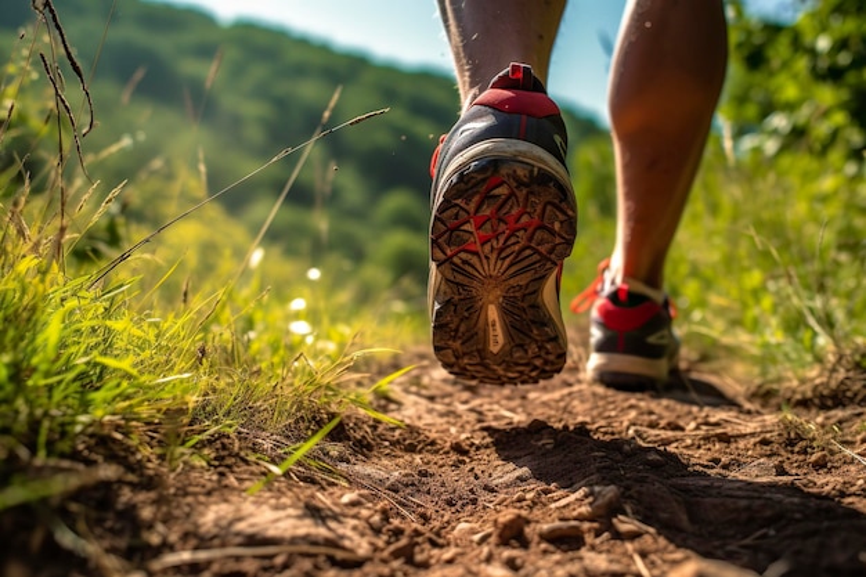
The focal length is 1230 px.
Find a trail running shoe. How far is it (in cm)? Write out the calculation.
Location: (501, 235)
Edge pixels: (493, 382), (512, 64)
Size in pixels = √((512 − 493)² + (382 − 64)²) = 319 px
True size ≈ 23.5 cm
Distance = focal length × true size ÷ size in pixels = 1230 × 23.5 ÷ 319 = 90.6 cm
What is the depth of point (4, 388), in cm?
72.3
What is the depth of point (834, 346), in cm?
119.8
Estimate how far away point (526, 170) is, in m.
0.869
